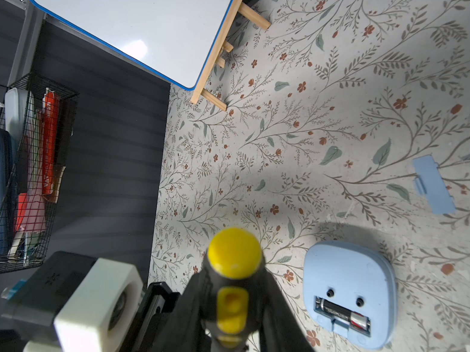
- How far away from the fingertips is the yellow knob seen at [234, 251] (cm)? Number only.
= 3.6
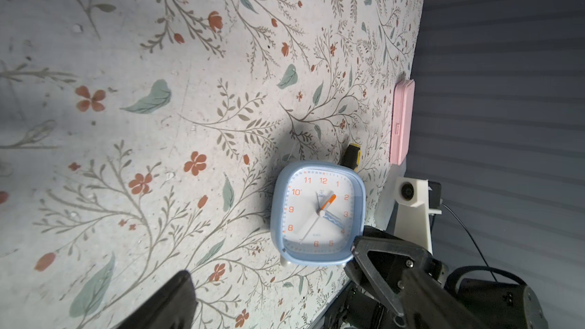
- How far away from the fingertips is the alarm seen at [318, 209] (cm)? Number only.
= 12.9
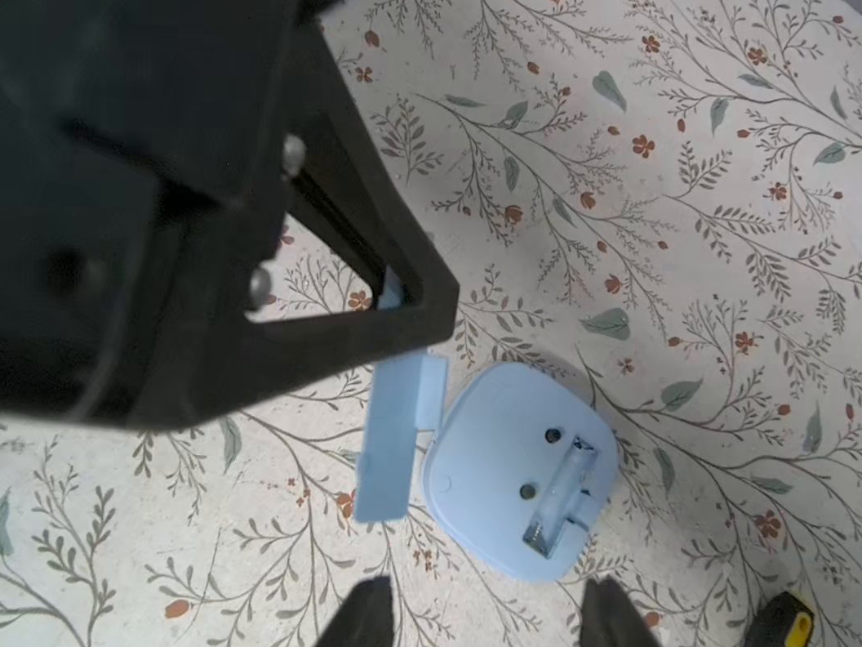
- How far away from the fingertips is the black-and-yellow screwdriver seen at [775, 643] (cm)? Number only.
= 29.5
